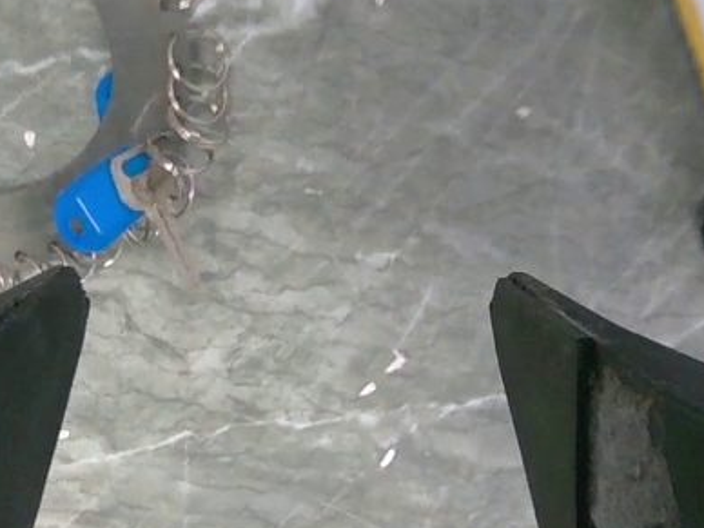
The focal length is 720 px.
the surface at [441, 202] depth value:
29 cm
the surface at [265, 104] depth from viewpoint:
26 cm
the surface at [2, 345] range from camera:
11 cm
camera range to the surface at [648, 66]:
31 cm
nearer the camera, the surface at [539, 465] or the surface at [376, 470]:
the surface at [539, 465]
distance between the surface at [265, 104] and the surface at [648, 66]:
17 cm
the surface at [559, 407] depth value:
11 cm
